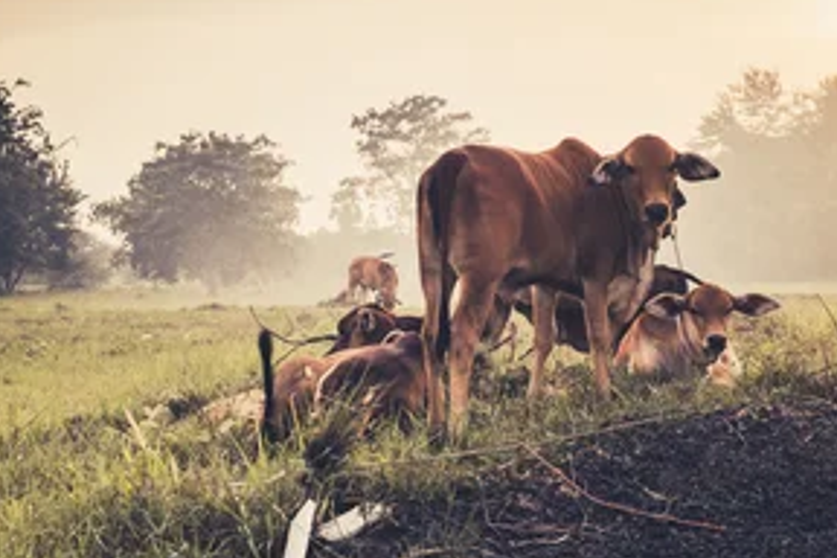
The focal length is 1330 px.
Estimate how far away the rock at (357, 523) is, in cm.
693.0
